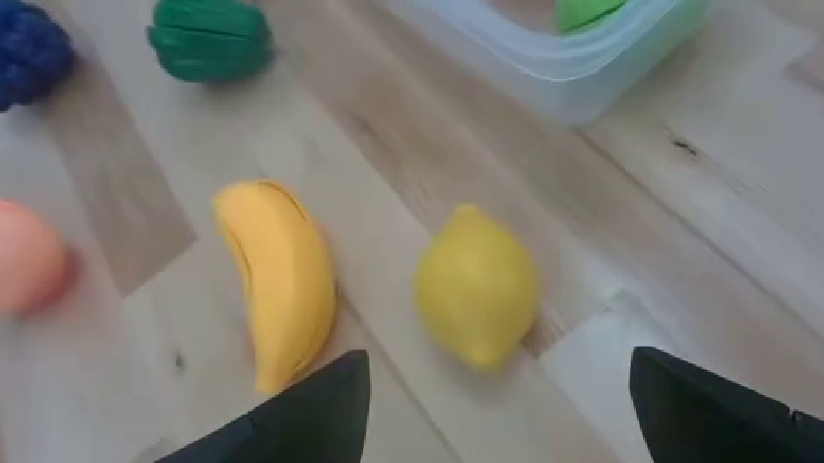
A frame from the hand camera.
my fingertips and the lemon at column 477, row 286, less than 4 inches apart?
Options: No | Yes
Yes
